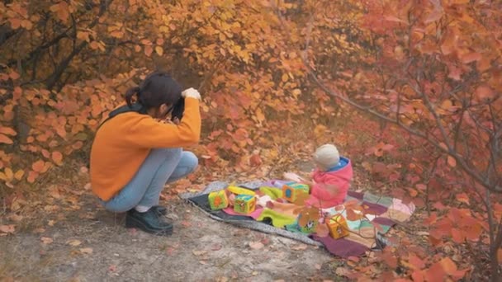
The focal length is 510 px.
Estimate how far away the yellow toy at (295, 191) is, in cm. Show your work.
Endpoints: (282, 192), (309, 192)
Physical span ≈ 22.4 cm
Apparent span = 309 - 282 = 27 px
Distance from the camera = focal length * physical span / apparent span = 510 * 22.4 / 27 = 423.1 cm
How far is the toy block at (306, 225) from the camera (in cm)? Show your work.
Endpoints: (297, 221), (318, 221)
Physical span ≈ 14.6 cm
Apparent span = 318 - 297 = 21 px
Distance from the camera = focal length * physical span / apparent span = 510 * 14.6 / 21 = 354.6 cm
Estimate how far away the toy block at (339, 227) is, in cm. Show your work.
Endpoints: (334, 214), (341, 238)
Physical span ≈ 17.1 cm
Apparent span = sqrt((341 - 334)^2 + (238 - 214)^2) = 25 px
Distance from the camera = focal length * physical span / apparent span = 510 * 17.1 / 25 = 348.8 cm
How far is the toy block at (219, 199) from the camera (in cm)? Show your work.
Endpoints: (208, 202), (228, 197)
Physical span ≈ 15.8 cm
Apparent span = sqrt((228 - 208)^2 + (202 - 197)^2) = 21 px
Distance from the camera = focal length * physical span / apparent span = 510 * 15.8 / 21 = 383.7 cm
